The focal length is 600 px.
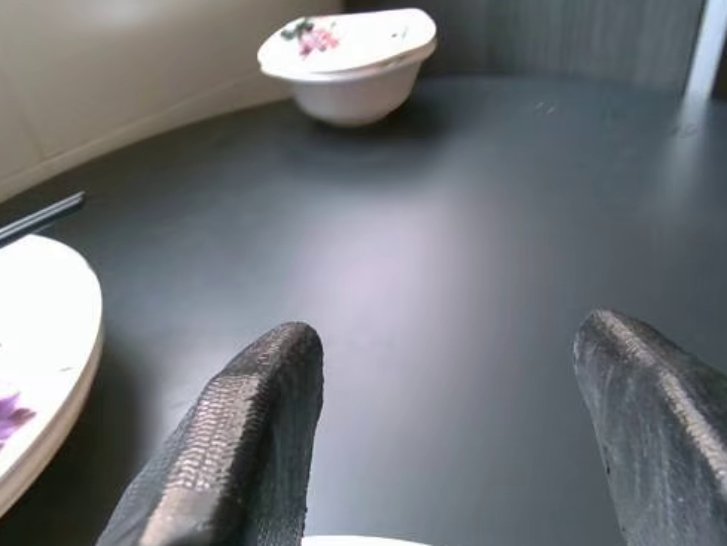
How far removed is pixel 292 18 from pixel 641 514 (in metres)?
0.597

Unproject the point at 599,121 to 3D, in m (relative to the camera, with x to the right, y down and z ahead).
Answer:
(0.171, -0.110, 0.430)

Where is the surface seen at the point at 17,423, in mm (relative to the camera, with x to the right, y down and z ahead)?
(-126, 55, 225)

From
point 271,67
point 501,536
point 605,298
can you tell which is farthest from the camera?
point 271,67

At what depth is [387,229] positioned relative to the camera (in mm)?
342

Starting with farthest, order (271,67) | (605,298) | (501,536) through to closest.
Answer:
(271,67), (605,298), (501,536)

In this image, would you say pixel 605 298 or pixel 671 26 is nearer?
pixel 605 298

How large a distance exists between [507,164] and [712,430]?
13.54 inches

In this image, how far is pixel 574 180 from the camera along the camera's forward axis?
364 mm

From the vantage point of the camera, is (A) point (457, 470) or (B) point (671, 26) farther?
(B) point (671, 26)

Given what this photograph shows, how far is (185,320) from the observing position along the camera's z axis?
29.3cm

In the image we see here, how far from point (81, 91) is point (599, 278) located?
398mm

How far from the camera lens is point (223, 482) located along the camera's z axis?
60 millimetres

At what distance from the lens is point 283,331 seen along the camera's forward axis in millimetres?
97

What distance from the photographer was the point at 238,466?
2.45 inches

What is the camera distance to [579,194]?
1.146 feet

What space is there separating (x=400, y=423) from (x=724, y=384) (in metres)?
0.160

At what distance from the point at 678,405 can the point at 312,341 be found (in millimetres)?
56

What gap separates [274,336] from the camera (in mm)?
93

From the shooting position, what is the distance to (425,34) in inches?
17.92

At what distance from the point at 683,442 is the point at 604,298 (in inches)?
8.45

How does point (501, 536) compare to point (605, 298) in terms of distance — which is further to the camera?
point (605, 298)

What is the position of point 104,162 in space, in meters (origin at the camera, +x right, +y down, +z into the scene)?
(-0.197, -0.084, 0.475)
